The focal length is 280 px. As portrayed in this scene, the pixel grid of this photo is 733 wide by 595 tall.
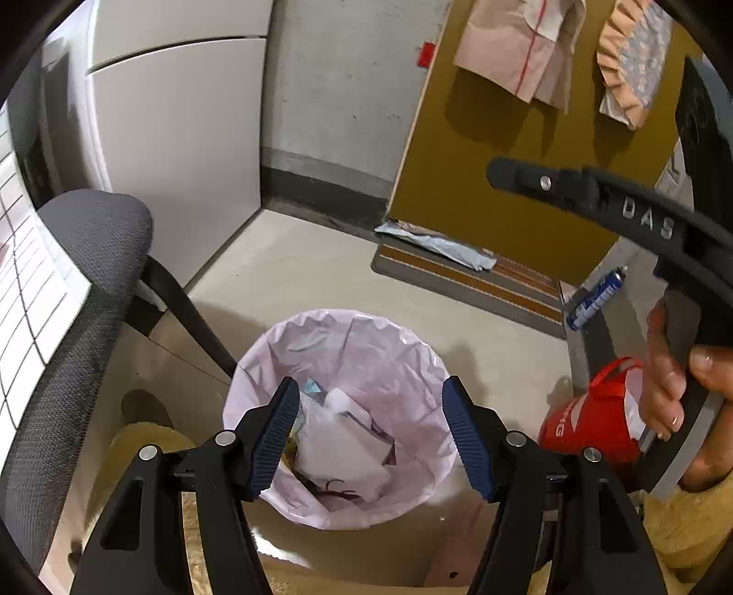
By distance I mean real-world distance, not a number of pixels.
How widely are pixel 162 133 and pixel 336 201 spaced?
0.62m

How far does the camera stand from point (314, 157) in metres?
0.79

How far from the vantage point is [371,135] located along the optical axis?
697mm

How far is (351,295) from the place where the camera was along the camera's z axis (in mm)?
745

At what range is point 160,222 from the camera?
0.46 metres

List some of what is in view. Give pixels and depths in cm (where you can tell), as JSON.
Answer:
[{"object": "grey fabric chair", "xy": [87, 256]}, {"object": "pale pink plastic bag", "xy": [415, 353], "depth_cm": 35.9}, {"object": "red shopping bag", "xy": [591, 417], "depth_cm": 42.7}]

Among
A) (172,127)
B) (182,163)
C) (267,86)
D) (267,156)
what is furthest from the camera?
(267,156)

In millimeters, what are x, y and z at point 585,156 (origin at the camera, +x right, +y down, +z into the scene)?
(564, -404, 486)

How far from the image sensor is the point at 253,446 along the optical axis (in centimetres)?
6.9

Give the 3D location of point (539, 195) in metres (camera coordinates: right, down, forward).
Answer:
(0.083, -0.056, 0.110)

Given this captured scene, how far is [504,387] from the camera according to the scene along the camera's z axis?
65.5cm

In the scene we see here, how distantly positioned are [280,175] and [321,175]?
0.15 m

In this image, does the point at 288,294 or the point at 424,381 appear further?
the point at 288,294

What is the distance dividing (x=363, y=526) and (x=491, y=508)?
0.42 m

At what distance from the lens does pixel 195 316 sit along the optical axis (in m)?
0.21

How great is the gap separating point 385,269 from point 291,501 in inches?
27.10

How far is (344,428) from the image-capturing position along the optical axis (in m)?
0.43

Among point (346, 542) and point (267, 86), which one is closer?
point (346, 542)
